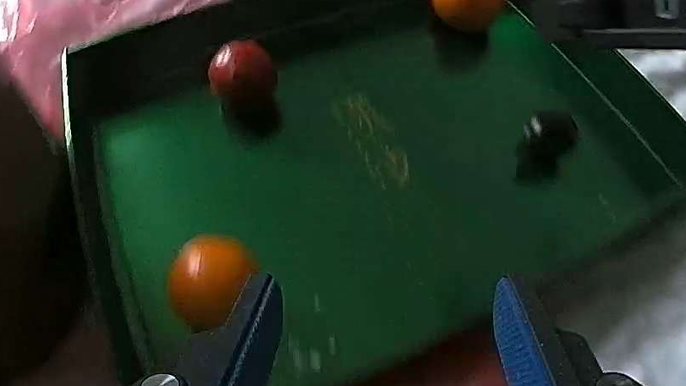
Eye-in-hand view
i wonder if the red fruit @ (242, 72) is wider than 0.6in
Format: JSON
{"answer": true}
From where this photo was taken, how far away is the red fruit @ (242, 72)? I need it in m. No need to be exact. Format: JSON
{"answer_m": 0.25}
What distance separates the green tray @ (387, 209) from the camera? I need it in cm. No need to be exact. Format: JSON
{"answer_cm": 24}
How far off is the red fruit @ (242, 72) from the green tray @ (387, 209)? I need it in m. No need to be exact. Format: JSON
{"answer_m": 0.10}
